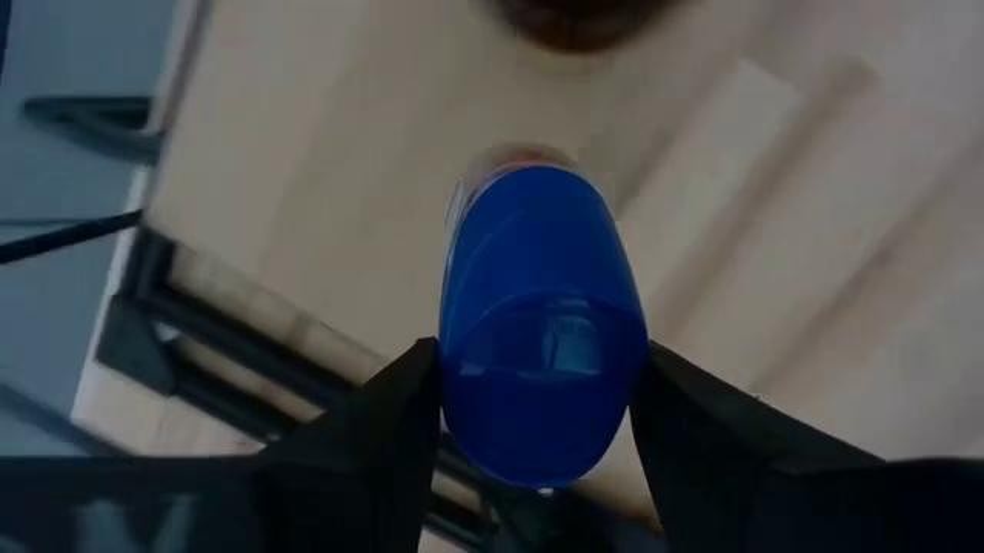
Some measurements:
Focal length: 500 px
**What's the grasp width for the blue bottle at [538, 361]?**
around 3.8 cm

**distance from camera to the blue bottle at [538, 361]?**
around 8.9 cm

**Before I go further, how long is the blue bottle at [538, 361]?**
around 6.7 cm

